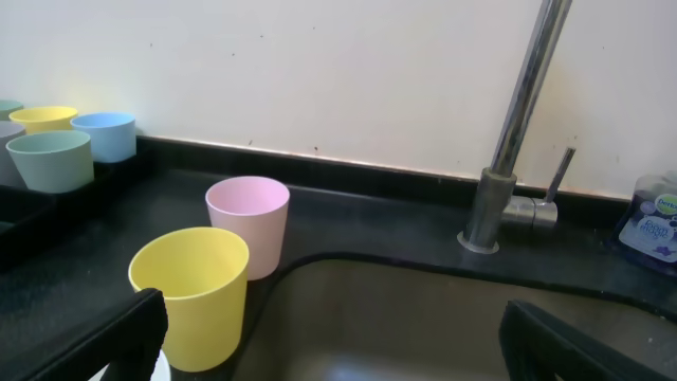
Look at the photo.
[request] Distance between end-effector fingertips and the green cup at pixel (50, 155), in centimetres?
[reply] ~41 centimetres
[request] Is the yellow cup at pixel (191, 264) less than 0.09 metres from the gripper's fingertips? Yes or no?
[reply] No
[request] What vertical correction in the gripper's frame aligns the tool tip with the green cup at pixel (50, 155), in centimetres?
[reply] 6 centimetres down
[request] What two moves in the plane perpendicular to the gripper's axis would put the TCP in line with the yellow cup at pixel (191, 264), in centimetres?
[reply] 12 centimetres left, then 10 centimetres down
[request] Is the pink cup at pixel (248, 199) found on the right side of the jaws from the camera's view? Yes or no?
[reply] No
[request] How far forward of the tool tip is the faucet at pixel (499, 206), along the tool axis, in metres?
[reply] ~0.26 metres
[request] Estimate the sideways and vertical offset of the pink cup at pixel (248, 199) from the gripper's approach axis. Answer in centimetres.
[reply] 10 centimetres left, then 10 centimetres down
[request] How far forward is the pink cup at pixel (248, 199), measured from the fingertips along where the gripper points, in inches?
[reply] ~9 inches
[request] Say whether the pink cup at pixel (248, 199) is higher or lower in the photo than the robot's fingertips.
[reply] Higher
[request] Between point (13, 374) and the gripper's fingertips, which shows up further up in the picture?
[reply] The gripper's fingertips
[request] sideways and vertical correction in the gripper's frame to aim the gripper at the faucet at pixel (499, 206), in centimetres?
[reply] 17 centimetres right, then 12 centimetres down
